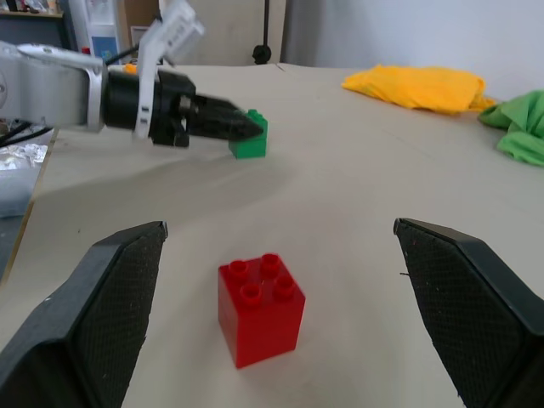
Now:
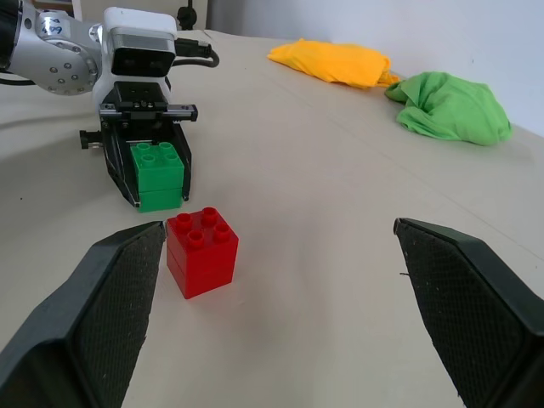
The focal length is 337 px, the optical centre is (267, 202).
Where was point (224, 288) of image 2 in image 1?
[285, 357]
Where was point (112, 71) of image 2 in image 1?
moved
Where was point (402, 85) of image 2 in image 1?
[502, 108]
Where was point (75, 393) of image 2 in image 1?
on the gripper
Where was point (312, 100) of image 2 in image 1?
[392, 128]
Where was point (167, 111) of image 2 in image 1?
moved
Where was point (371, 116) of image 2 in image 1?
[464, 144]
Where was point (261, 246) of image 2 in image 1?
[333, 301]
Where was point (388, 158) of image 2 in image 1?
[490, 193]
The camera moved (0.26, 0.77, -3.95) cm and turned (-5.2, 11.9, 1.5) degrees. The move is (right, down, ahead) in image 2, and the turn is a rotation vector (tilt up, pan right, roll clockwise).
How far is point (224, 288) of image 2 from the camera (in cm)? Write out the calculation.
Match in image 1: (285, 357)
Lens distortion: small
With the camera's turn undone = (285, 357) rotated by (5.2, -11.9, -1.5) degrees = (219, 323)
Shift in y = 323 - 288 = 35 px
Pixels from centre = 323 - 202 = 121 px
Depth = (focal length × move down - pixels from centre × move ahead) / shift = (337 × 0.77 - 121 × (-3.95)) / 35 = (259.49 - (-477.95)) / 35 = 737.44 / 35 = 21.1 cm
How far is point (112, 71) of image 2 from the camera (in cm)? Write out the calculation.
Match in image 1: it moved, so can't triangulate
Depth by eye ≈ 25.6 cm
